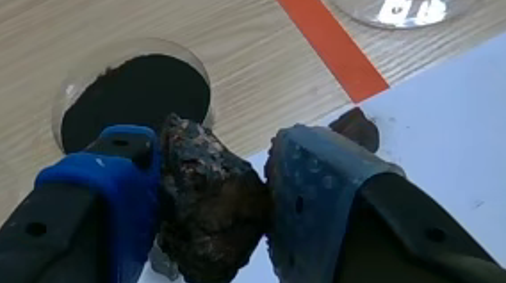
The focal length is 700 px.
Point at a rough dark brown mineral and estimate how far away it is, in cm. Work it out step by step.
Location: (214, 200)
Edge pixels: (162, 201), (270, 204)
Apparent size = √((270 - 162)² + (204 - 201)²) = 108 px
Physical size ≈ 2.3 cm
Distance = focal length × physical size / apparent size = 700 × 2.3 / 108 = 14.9 cm
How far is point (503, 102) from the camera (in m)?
0.331
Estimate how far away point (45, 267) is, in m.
0.094
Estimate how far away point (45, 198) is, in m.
0.111
